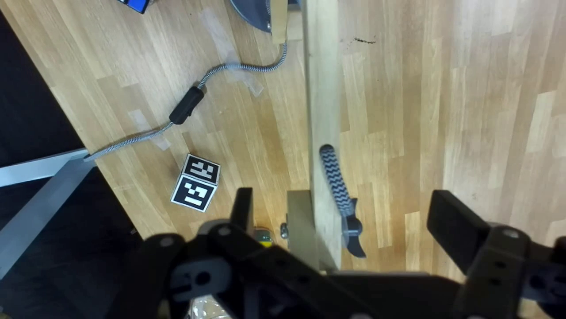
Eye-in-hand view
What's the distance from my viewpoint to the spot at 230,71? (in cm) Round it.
About 42 centimetres
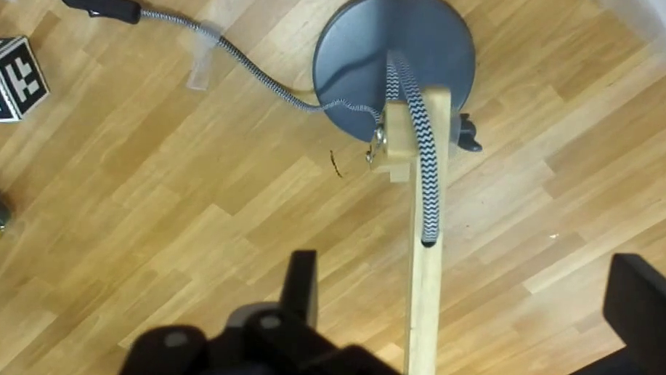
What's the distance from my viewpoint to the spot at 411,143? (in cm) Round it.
About 23 centimetres
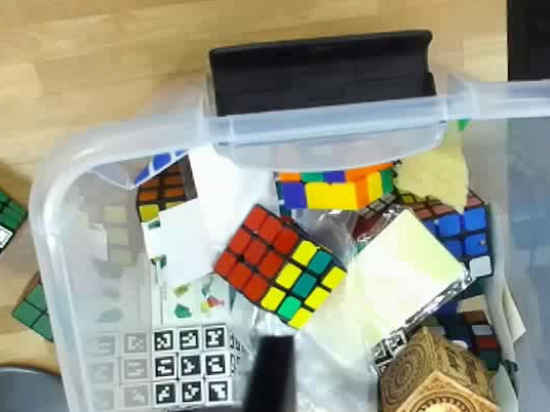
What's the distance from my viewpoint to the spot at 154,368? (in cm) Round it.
About 52 centimetres
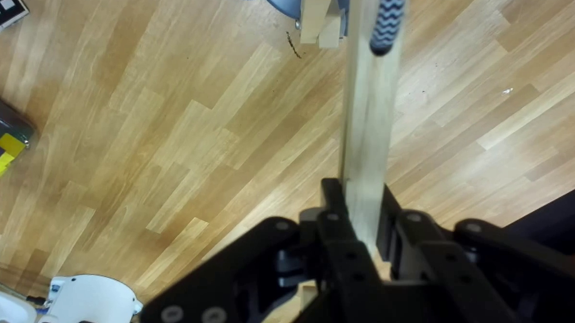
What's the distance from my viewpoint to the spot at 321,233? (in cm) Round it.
About 12 centimetres
